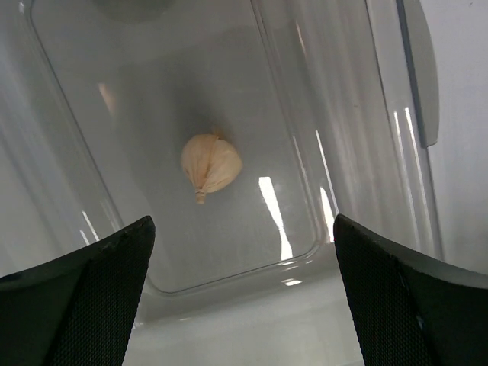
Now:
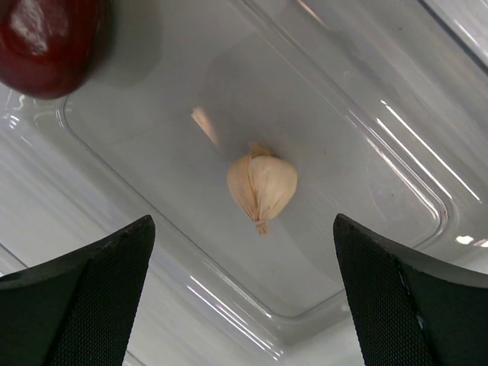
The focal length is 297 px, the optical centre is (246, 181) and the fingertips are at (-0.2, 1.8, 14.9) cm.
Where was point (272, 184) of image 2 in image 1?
[225, 165]
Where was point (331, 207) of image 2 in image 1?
[251, 205]
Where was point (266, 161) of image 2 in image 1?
[228, 146]
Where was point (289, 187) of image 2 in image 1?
[233, 174]
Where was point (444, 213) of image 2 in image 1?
[317, 241]
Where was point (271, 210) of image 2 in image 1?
[214, 185]
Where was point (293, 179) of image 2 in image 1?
[239, 169]
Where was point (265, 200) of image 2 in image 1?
[214, 175]
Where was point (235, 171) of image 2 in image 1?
[200, 142]
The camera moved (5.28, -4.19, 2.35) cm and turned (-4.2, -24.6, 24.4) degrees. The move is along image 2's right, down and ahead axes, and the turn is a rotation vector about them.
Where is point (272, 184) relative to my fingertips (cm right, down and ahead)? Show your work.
In image 1: (225, 165)
Lens distortion: small
With the camera's turn undone = (225, 165) rotated by (4.2, 24.6, -24.4) degrees = (343, 124)
Disparity in x = 343 - 272 = 71 px
Pixels from centre = 343 - 246 = 97 px
Depth = (focal length × move right - pixels from centre × move ahead) / disparity = (297 × 5.28 - 97 × 2.35) / 71 = (1568.16 - 227.95) / 71 = 1340.21 / 71 = 18.9 cm
Right of the camera = (x - centre x) × depth / focal length = (272 - 246) × 18.9 / 297 = 1.7 cm
Down from the camera = (y - centre y) × depth / focal length = (184 - 181) × 18.9 / 297 = 0.2 cm
From the fingertips = (right, down, depth) - fingertips = (1.7, 0.2, 18.9) - (-0.2, 1.8, 14.9) = (1.9, -1.6, 4.0) cm
If I closed now, would that point be between the fingertips? no
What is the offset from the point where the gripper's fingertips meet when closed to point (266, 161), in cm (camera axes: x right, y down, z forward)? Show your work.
In image 1: (228, 146)
Lens distortion: small
With the camera's turn undone = (228, 146) rotated by (4.2, 24.6, -24.4) degrees = (338, 104)
Disparity in x = 338 - 266 = 72 px
Pixels from centre = 338 - 246 = 92 px
Depth = (focal length × move right - pixels from centre × move ahead) / disparity = (297 × 5.28 - 92 × 2.35) / 72 = (1568.16 - 216.2) / 72 = 1351.96 / 72 = 18.8 cm
Right of the camera = (x - centre x) × depth / focal length = (266 - 246) × 18.8 / 297 = 1.3 cm
Down from the camera = (y - centre y) × depth / focal length = (161 - 181) × 18.8 / 297 = -1.3 cm
From the fingertips = (right, down, depth) - fingertips = (1.3, -1.3, 18.8) - (-0.2, 1.8, 14.9) = (1.5, -3.1, 3.9) cm
If I closed now, would that point be between the fingertips? no
